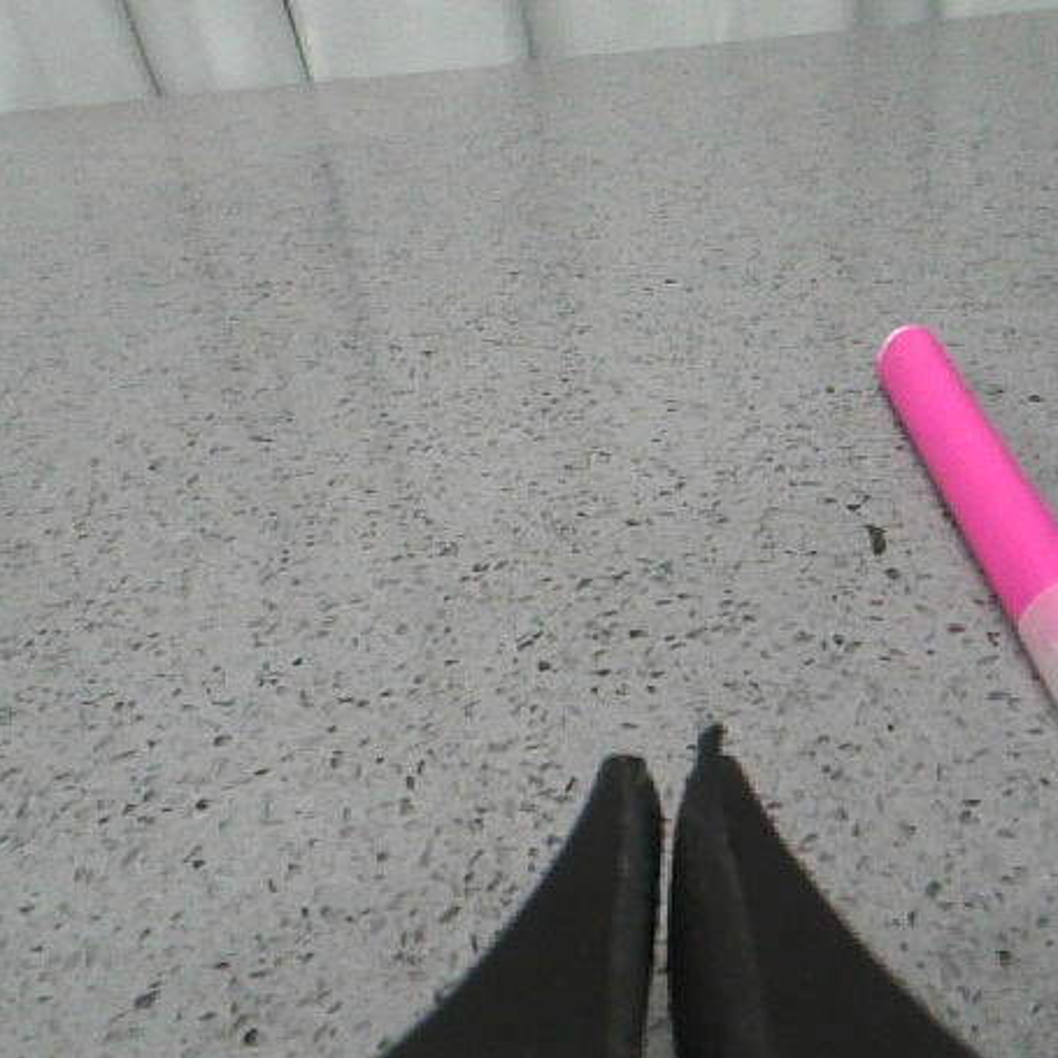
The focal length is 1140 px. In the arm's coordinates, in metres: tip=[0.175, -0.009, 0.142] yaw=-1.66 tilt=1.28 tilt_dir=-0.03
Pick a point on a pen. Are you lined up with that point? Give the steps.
Pen: at (1038, 561)
Where the gripper would land if it went straight down: (710, 1047)
Error right in the image ≈ 0.058 m
Error up in the image ≈ 0.075 m
Image right, in the arm's axes = (cos(yaw), sin(yaw)) = (cos(-1.66), sin(-1.66)) = (-0.089, -0.996)
Image up, in the arm's axes = (-sin(yaw), cos(yaw)) = (0.996, -0.089)
Move = error right × image right + error up × image up = 0.058 × (-0.089, -0.996) + 0.075 × (0.996, -0.089) = (0.070, -0.064) m
Target = tip + move = (0.175, -0.009) + (0.070, -0.064) = (0.245, -0.073) m
Length of the move = √(0.070² + (-0.064)²) = 0.095 m
Lined up (within 0.02 m)? 0.095 ≥ 0.02, so no
